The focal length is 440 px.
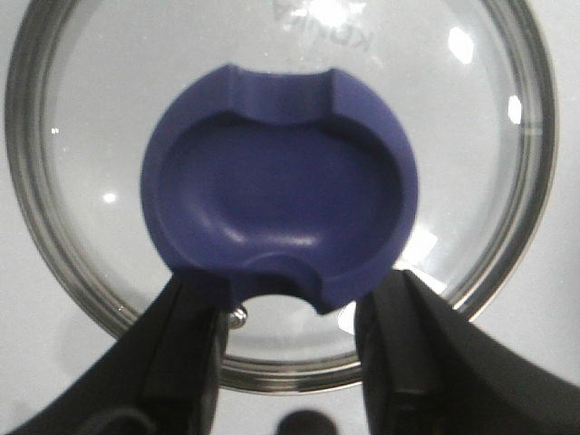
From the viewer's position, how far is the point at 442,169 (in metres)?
0.157

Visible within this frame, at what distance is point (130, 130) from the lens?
15.3 centimetres

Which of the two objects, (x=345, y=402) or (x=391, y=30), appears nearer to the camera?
(x=391, y=30)

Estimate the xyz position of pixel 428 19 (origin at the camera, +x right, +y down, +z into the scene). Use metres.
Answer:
(0.044, -0.057, 0.144)

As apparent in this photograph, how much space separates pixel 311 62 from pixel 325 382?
4.61 inches

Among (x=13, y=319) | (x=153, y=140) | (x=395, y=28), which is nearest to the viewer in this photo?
(x=153, y=140)

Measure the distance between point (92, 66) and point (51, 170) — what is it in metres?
0.038

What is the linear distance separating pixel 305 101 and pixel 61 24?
11.3cm

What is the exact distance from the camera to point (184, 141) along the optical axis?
7.0 cm

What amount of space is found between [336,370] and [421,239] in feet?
0.194

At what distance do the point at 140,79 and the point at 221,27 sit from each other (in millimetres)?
32

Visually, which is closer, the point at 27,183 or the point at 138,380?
the point at 138,380

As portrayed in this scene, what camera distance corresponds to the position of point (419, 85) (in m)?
0.150

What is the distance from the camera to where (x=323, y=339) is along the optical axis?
16.9 cm

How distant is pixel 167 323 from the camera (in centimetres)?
8.8

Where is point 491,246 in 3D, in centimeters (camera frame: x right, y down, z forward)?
(7.3, 1.8, 16.2)

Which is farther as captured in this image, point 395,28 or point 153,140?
point 395,28

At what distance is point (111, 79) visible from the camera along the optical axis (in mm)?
148

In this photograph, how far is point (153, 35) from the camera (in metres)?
0.145

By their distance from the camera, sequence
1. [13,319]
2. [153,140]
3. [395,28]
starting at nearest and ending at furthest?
[153,140]
[395,28]
[13,319]

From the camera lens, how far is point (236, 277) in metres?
0.078

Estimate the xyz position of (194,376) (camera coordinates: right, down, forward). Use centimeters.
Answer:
(-1.7, 3.1, 7.8)
